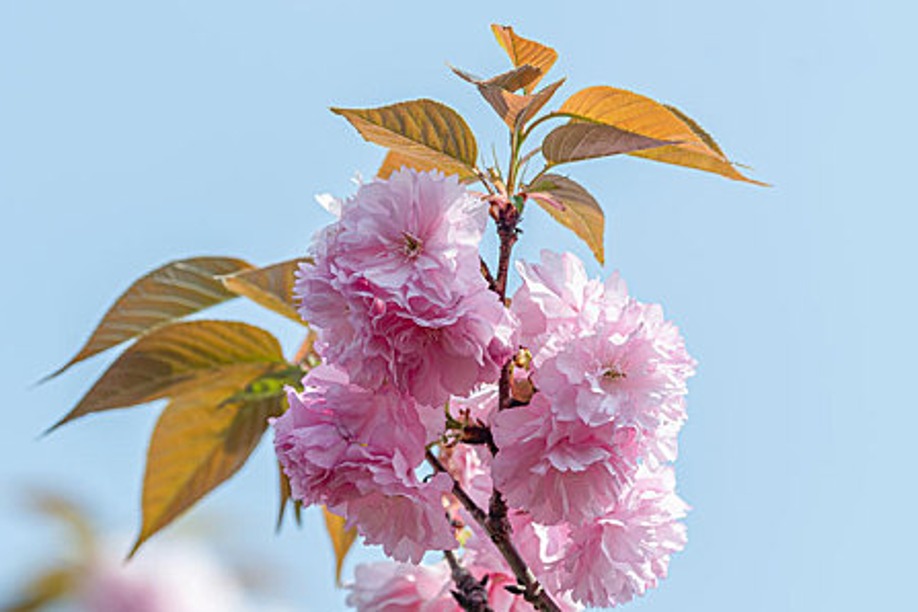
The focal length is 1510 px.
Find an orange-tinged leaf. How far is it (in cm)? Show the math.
Location: (181, 364)
Opposite edges: (50, 430), (274, 337)
Size in the image = √((274 - 50)² + (430 - 337)²) = 243 px
Physical size ≈ 8.4 cm
Distance = focal length · physical size / size in the image = 1510 · 8.4 / 243 = 52.2 cm
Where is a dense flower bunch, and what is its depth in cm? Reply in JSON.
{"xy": [481, 424], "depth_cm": 43.2}
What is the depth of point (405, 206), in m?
0.398
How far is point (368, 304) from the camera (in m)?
0.390
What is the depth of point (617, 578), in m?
0.423
